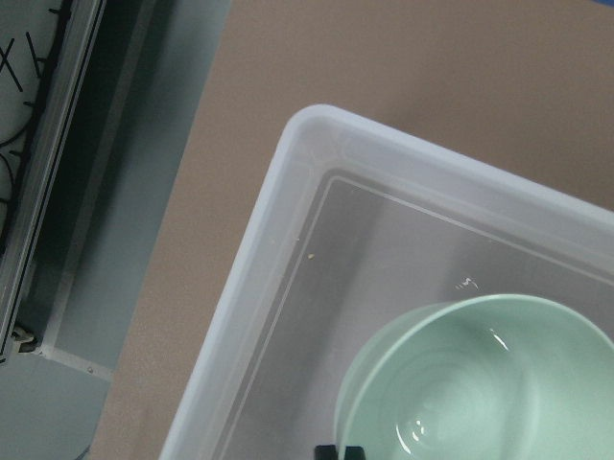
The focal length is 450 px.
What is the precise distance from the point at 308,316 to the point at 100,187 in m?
1.048

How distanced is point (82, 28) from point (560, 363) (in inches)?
45.94

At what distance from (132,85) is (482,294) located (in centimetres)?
111.6

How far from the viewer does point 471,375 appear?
0.232 metres

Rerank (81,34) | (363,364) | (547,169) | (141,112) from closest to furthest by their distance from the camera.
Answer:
(363,364)
(547,169)
(81,34)
(141,112)

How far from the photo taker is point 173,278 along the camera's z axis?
0.281m

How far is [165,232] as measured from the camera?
0.281 m

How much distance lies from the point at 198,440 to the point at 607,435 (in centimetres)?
18.4

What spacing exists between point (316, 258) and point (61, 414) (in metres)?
1.235

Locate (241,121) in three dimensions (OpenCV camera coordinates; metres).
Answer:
(-0.041, -0.068, 0.274)

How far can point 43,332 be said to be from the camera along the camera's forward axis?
118.6 cm

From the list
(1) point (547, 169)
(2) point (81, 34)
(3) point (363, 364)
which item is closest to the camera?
(3) point (363, 364)

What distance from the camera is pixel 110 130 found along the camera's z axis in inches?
45.26

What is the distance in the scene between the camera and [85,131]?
45.48 inches

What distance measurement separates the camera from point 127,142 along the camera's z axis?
1147 mm

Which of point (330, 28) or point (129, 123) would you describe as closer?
point (330, 28)

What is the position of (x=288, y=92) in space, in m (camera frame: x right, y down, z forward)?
(-0.012, -0.085, 0.271)

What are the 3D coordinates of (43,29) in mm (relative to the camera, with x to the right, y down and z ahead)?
(-607, -469, 1021)

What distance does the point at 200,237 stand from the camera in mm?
279

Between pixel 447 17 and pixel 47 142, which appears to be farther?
pixel 47 142

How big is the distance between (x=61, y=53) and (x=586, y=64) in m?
1.110

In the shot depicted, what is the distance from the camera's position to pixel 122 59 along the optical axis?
3.745ft

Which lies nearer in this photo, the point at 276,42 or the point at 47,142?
the point at 276,42
